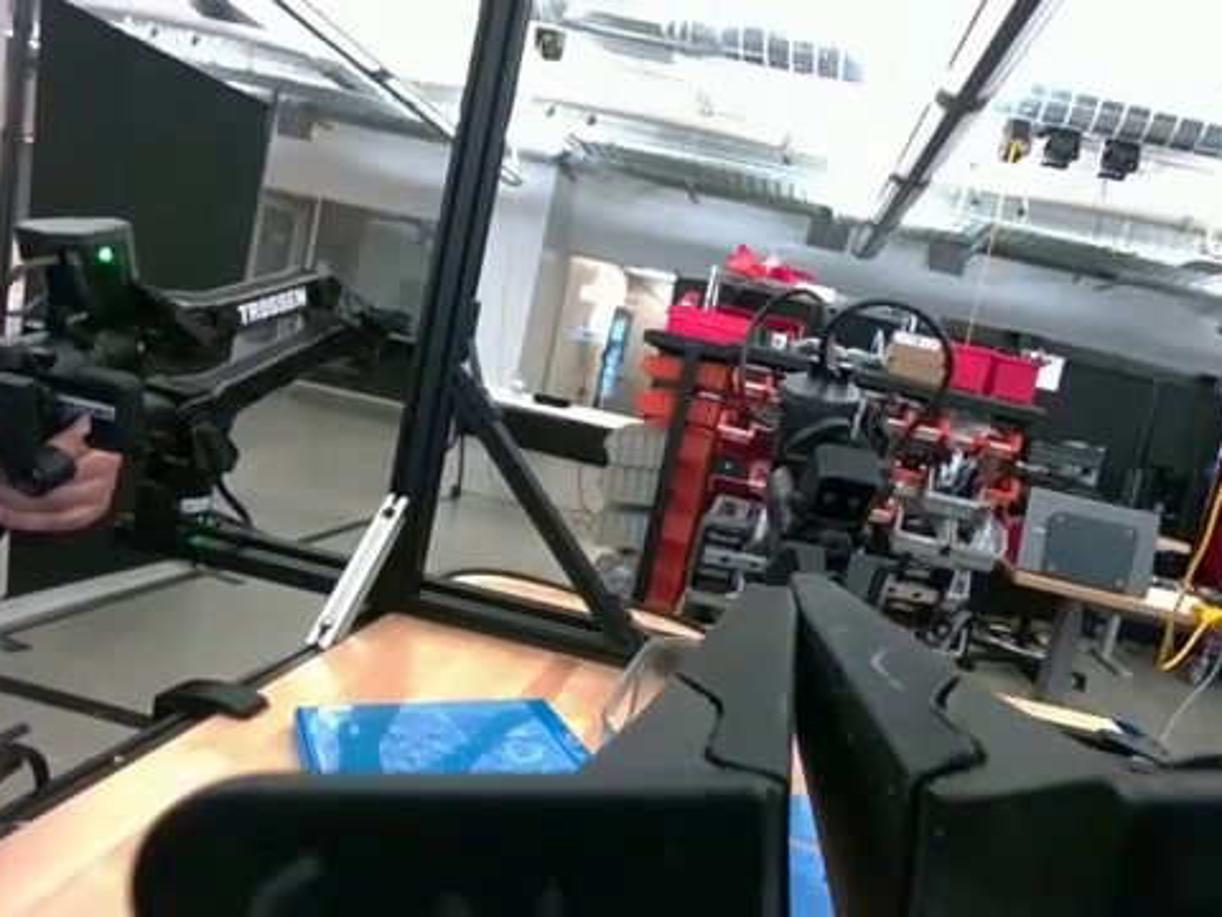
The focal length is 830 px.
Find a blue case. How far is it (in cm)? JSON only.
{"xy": [446, 737], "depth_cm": 52.5}
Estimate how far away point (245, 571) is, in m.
0.777
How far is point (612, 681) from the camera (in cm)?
71.4
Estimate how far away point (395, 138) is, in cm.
458.9
